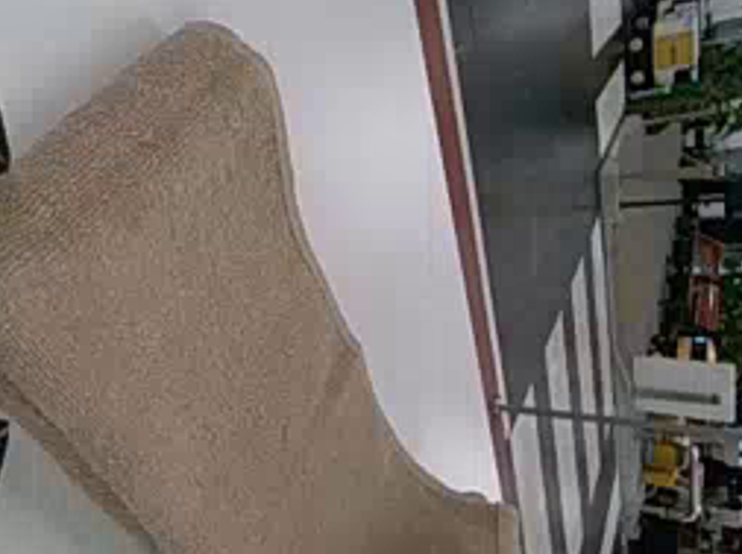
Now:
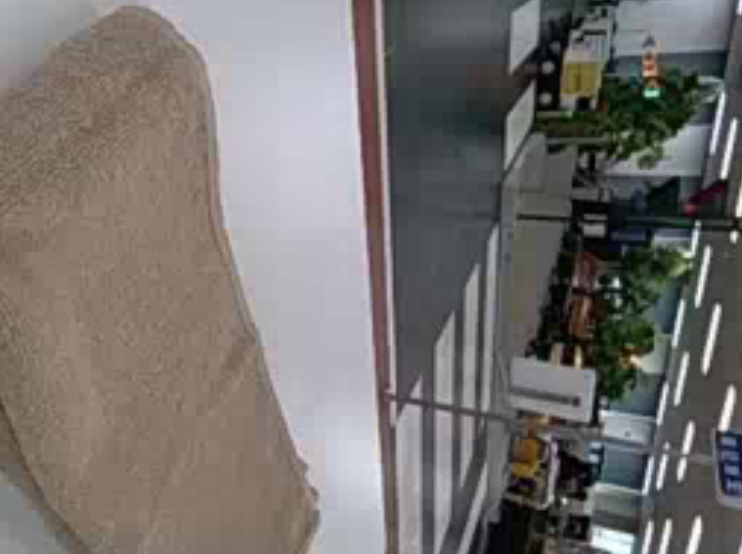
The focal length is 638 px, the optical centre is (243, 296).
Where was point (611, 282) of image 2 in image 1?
[740, 266]
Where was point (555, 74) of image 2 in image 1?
[646, 51]
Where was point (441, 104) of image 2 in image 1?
[522, 96]
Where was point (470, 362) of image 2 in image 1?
[586, 365]
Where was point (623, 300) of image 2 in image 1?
out of view
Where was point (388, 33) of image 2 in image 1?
[456, 31]
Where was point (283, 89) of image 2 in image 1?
[339, 59]
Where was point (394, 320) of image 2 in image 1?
[496, 327]
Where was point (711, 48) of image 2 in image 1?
out of view
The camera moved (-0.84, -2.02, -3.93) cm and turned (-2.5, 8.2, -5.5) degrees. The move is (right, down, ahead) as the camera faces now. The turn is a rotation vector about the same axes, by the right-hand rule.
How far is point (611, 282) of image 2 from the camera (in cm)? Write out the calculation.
Same point in image 1: (740, 266)
Lens distortion: small
Corrected for the turn = (740, 266) rotated by (2.5, -8.2, 5.5) degrees = (610, 281)
Parallax in x = 610 - 611 = -1 px, too small to triangulate
Depth by eye: about 1035.2 cm
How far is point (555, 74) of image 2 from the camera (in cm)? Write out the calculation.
Same point in image 1: (646, 51)
Lens distortion: small
Corrected for the turn = (646, 51) rotated by (2.5, -8.2, 5.5) degrees = (554, 72)
Parallax in y = 72 - 74 = -2 px, too small to triangulate
Depth by eye: about 775.2 cm
